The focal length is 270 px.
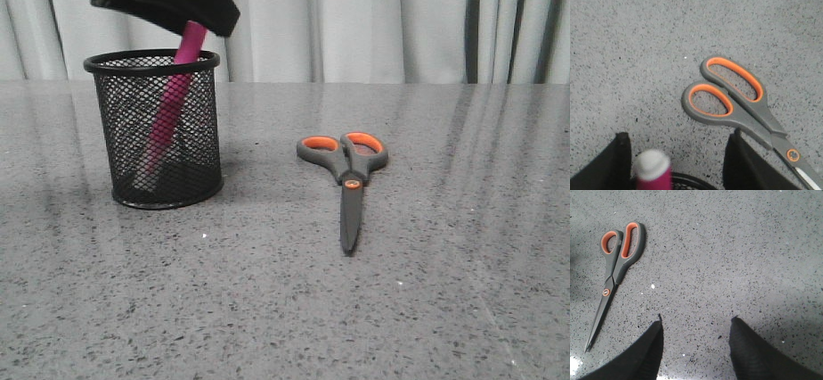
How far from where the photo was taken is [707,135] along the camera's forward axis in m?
0.258

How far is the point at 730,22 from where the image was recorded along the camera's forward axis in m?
0.335

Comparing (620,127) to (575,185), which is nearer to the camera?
(575,185)

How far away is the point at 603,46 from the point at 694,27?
0.108 metres

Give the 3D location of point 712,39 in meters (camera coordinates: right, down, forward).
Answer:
(0.018, -0.065, 0.318)

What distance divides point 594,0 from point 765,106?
231mm

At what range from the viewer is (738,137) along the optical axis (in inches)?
4.41

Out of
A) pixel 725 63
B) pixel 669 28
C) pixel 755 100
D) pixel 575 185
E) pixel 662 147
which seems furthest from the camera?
pixel 669 28

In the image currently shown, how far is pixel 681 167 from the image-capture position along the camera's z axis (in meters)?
0.240

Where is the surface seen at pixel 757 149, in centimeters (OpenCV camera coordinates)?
(5.5, 4.9, 25.7)

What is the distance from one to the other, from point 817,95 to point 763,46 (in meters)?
0.079

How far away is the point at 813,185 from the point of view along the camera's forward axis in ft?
0.807

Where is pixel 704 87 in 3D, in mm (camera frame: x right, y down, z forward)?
(8, -8, 277)

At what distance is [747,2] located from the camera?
1.174 ft

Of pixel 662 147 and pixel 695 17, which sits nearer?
pixel 662 147

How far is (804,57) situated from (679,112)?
0.164 metres

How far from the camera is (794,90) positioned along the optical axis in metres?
0.299

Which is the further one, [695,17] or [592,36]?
[695,17]

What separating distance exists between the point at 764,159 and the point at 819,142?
0.061 meters

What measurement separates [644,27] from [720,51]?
0.300 feet

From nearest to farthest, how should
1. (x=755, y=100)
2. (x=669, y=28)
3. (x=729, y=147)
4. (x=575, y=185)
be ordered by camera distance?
(x=575, y=185) → (x=729, y=147) → (x=755, y=100) → (x=669, y=28)

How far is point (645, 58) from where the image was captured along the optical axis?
28.9cm

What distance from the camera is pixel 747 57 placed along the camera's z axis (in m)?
0.313
